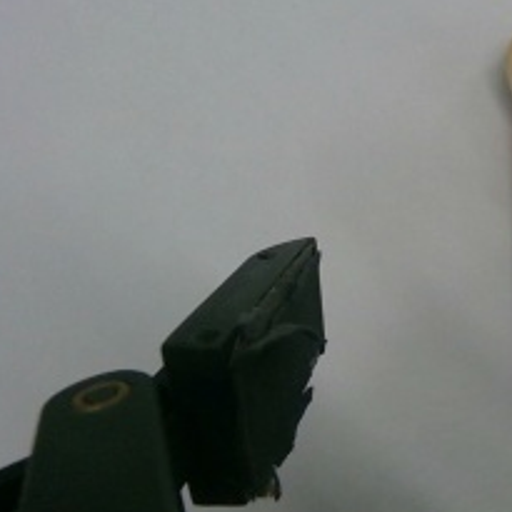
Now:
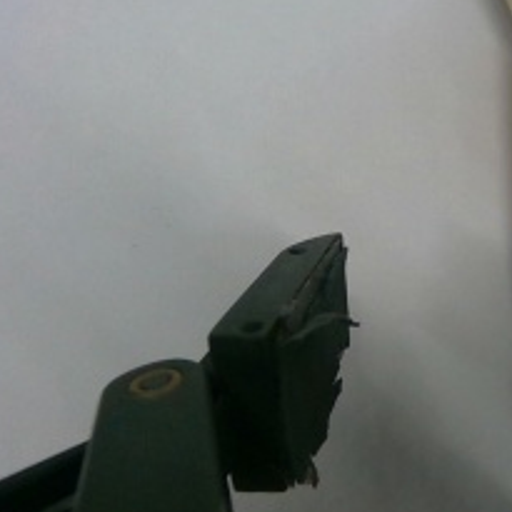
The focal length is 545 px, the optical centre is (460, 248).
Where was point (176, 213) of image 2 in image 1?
[281, 235]
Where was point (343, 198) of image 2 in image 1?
[399, 227]
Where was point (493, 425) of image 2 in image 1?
[508, 391]
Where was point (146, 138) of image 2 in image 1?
[262, 185]
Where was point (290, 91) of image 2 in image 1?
[364, 155]
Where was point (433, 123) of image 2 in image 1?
[463, 177]
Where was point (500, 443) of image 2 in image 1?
out of view
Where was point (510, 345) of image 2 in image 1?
out of view
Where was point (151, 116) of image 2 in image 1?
[267, 170]
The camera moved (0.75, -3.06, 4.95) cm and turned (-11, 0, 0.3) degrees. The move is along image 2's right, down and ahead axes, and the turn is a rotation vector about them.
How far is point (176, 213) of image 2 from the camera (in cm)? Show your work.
Match in image 1: (281, 235)
Lens distortion: small
Corrected for the turn = (281, 235) rotated by (11, 0, -0.3) degrees = (276, 129)
Shift in x = 276 - 176 = 100 px
Pixels from centre = 276 - 460 = -184 px
Depth = (focal length * move right - pixels from centre * move ahead) / shift = (545 * 0.75 - (-184) * 4.95) / 100 = (408.75 - (-910.8)) / 100 = 1319.55 / 100 = 13.2 cm
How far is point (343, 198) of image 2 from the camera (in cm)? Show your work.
Match in image 1: (399, 227)
Lens distortion: small
Corrected for the turn = (399, 227) rotated by (11, 0, -0.3) degrees = (397, 120)
Shift in y = 120 - 198 = -78 px
Pixels from centre = 120 - 248 = -128 px
Depth = (focal length * move down - pixels from centre * move ahead) / shift = (545 * (-3.06) - (-128) * 4.95) / (-78) = (-1667.7 - (-633.6)) / (-78) = -1034.1 / (-78) = 13.3 cm
